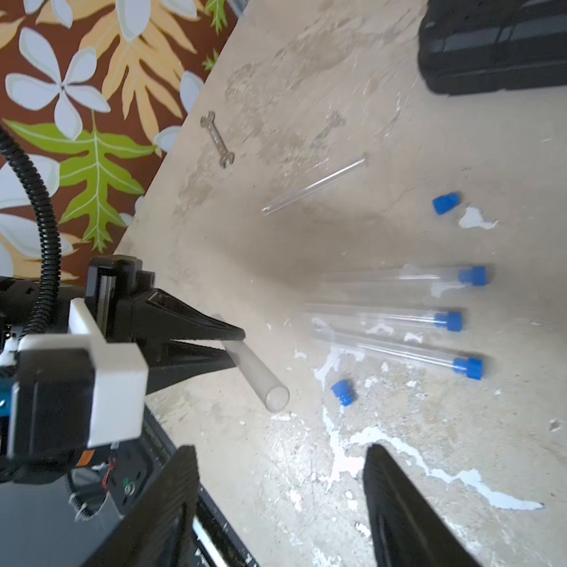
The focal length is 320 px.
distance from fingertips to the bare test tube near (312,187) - 37 cm
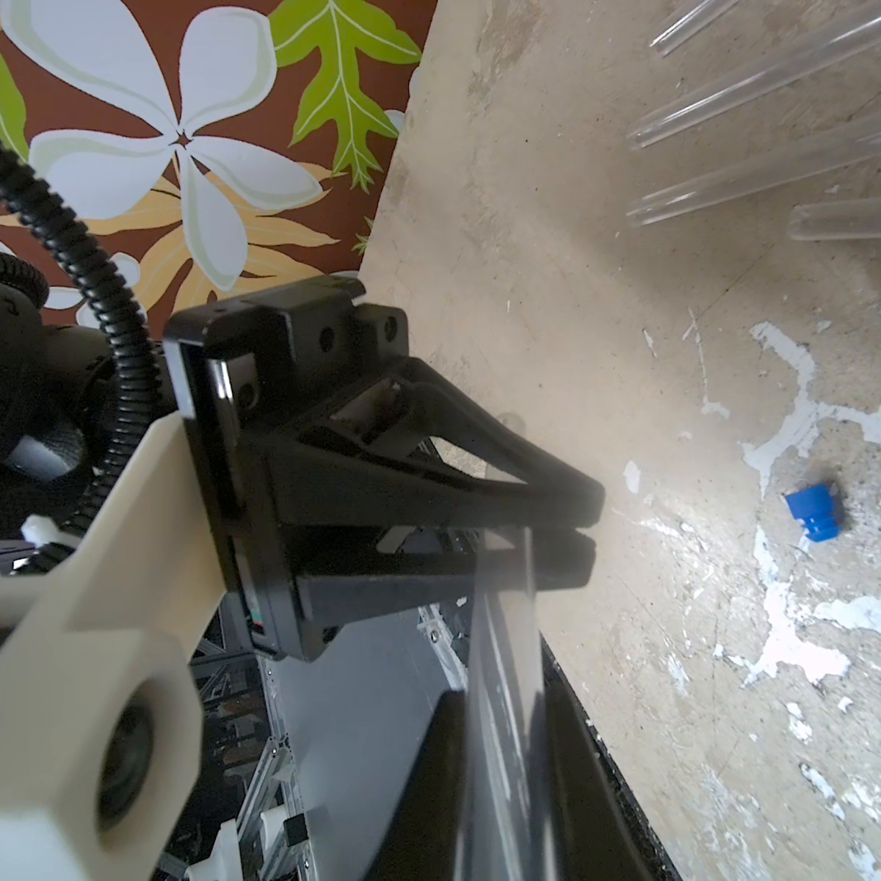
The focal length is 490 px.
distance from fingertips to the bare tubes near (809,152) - 25 cm
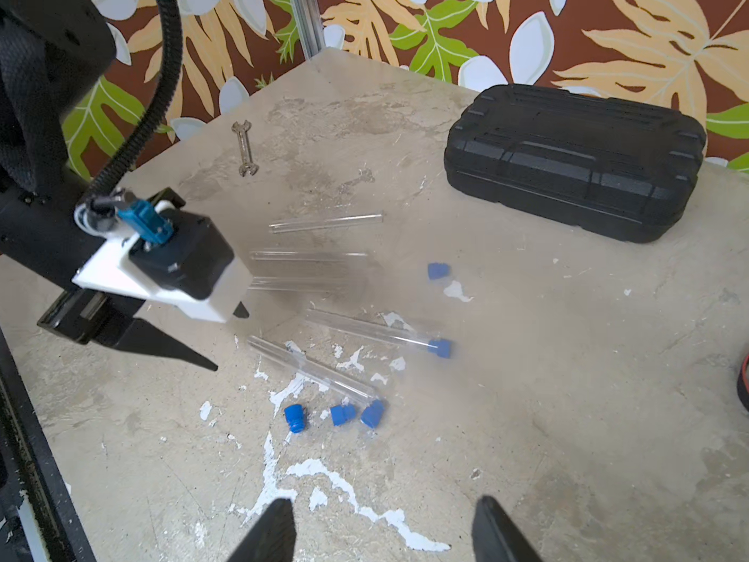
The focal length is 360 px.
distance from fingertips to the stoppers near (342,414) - 22 cm
